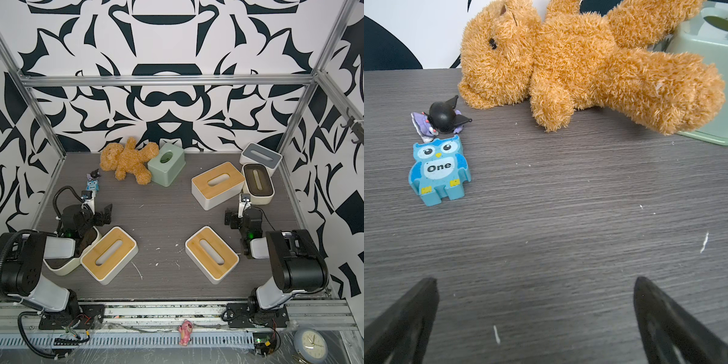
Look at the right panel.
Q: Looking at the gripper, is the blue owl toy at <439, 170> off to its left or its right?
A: Left, judging by the image.
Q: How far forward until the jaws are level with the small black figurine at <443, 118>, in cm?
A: The small black figurine at <443, 118> is 17.4cm ahead.
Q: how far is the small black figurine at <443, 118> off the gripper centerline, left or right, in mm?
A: My estimate is 100mm left.
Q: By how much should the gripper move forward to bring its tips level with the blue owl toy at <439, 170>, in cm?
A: I'd say 10.9cm.
